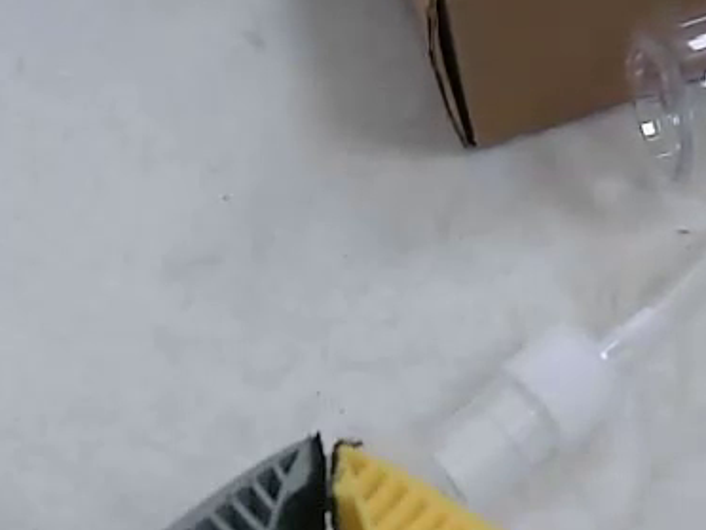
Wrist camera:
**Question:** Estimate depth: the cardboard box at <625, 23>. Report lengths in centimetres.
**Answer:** 20.9

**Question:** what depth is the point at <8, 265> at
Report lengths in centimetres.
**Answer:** 25.9

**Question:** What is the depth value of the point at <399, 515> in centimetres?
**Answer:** 11.4

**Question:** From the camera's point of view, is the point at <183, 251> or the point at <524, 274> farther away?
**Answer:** point at <183, 251>

